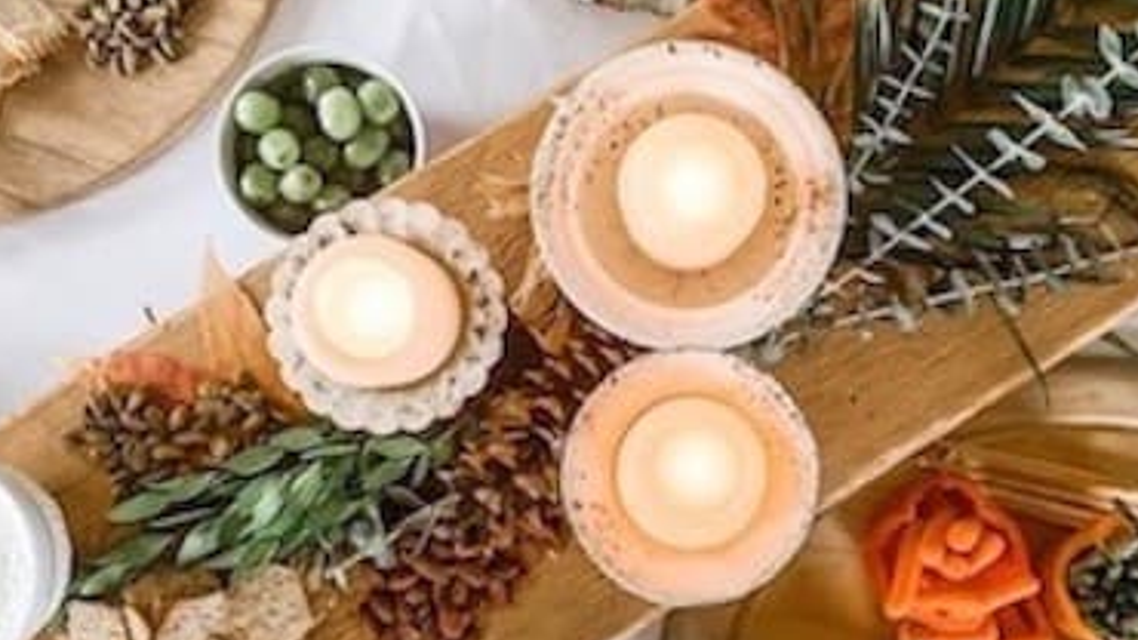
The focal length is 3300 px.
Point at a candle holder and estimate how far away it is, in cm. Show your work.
Position in the image: (616, 192)
Opposite edges: (533, 173), (844, 220)
Size in pixels = sqrt((844 - 533)^2 + (220 - 173)^2) = 315 px
Real size ≈ 13.3 cm
Distance from the camera = focal length * real size / size in pixels = 3300 * 13.3 / 315 = 139.3 cm
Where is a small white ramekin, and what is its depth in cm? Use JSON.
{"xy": [26, 540], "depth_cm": 137.8}
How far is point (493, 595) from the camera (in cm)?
142.8
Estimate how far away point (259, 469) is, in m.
1.418
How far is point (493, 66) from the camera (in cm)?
160.4
